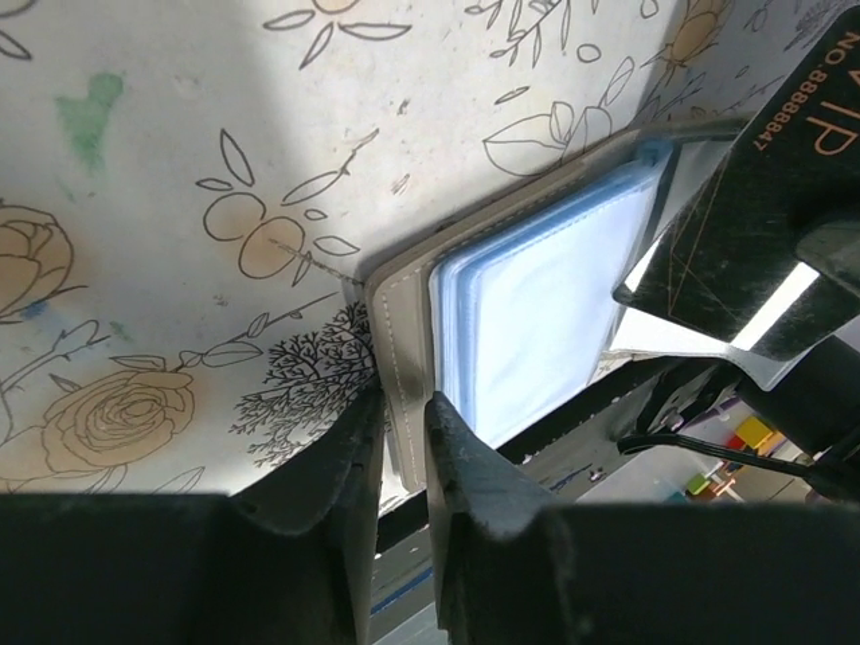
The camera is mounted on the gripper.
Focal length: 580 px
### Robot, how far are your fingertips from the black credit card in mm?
about 113 mm

